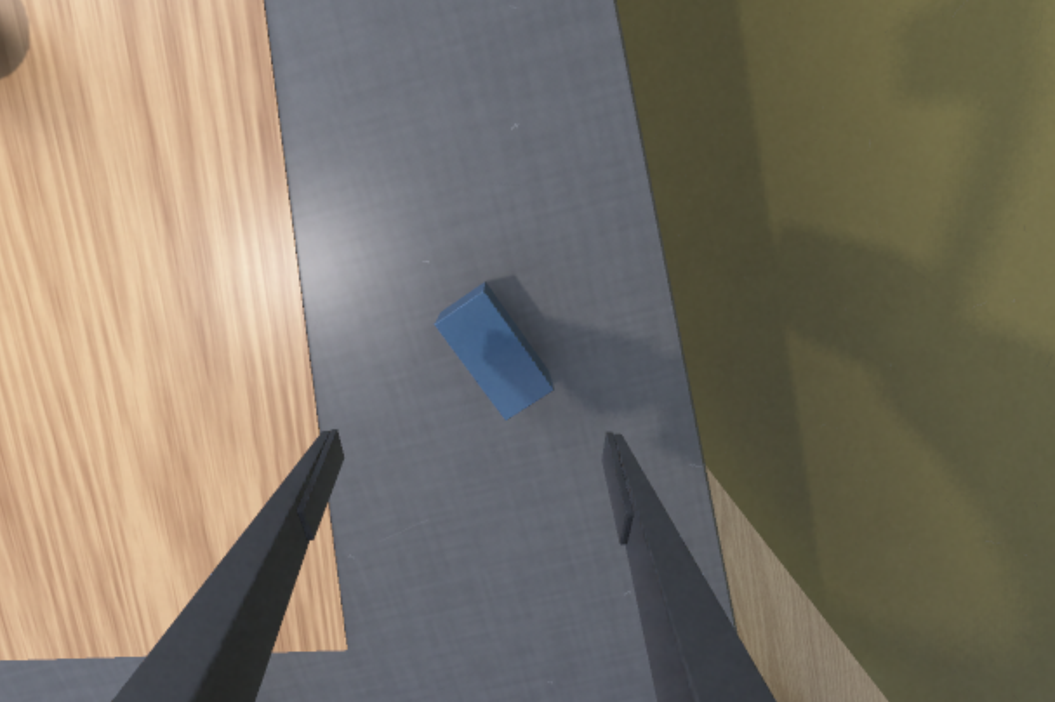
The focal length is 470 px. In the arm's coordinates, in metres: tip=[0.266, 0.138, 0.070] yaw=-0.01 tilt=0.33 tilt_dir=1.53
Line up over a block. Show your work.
Block: at (494, 351)
Where the gripper would land: (481, 359)
Offset right in the image ≈ 0.006 m
Offset up in the image ≈ 0.004 m
Image right, in the arm's axes = (cos(yaw), sin(yaw)) = (cos(-0.01), sin(-0.01)) = (1.000, -0.010)
Image up, in the arm's axes = (-sin(yaw), cos(yaw)) = (0.010, 1.000)
Move = offset right · image right + offset up · image up = 0.006 · (1.000, -0.010) + 0.004 · (0.010, 1.000) = (0.006, 0.004) m
Target = tip + move = (0.266, 0.138) + (0.006, 0.004) = (0.272, 0.142) m
Distance to move = √(0.006² + 0.004²) = 0.007 m
Lined up already (within 0.02 m)? 0.007 < 0.02, so yes
